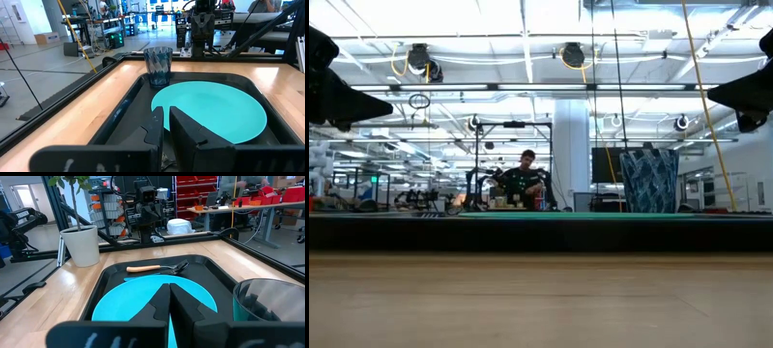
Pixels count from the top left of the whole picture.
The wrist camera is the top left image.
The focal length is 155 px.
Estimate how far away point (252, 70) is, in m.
0.593
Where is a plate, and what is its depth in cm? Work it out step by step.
Position in the image: (209, 112)
Endpoints: (153, 99), (266, 121)
Size in pixels = sqrt((266 - 153)**2 + (121 - 99)**2) = 115 px
Physical size ~ 25.0 cm
Depth = focal length * physical size / size in pixels = 155 * 25.0 / 115 = 33.7 cm
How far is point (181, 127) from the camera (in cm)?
7.8
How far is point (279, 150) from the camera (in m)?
0.034
